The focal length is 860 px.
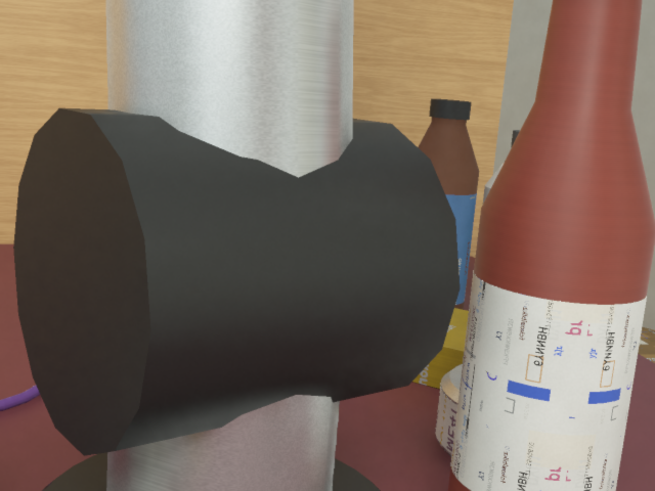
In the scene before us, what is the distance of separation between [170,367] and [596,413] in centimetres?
15.2

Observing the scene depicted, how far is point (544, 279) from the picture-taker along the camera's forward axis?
280 millimetres

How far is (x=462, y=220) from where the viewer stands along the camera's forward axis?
63.6 cm

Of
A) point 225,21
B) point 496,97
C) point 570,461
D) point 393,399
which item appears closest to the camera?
point 225,21

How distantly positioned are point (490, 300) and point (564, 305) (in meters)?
0.03

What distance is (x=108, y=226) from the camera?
0.720 ft

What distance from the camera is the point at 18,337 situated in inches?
21.56

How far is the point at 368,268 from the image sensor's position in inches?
9.69

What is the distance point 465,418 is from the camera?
31.0 centimetres

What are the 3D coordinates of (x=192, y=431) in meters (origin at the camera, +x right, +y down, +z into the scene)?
(-0.037, 0.051, 0.239)

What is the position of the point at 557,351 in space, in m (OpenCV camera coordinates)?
(0.075, 0.035, 0.283)

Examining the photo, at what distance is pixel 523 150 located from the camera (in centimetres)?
29.1

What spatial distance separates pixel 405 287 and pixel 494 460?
8.3 cm

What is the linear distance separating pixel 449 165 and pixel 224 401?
1.384 ft

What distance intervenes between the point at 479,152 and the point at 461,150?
0.26 meters

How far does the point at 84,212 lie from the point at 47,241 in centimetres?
3.0

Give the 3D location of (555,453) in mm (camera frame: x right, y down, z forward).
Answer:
(76, 70, 290)

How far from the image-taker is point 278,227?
0.23 meters

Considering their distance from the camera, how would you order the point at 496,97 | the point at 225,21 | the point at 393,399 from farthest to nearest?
the point at 496,97 → the point at 393,399 → the point at 225,21

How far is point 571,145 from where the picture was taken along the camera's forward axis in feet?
0.92

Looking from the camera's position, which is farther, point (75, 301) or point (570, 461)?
point (570, 461)

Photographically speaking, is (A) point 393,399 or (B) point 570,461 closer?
(B) point 570,461
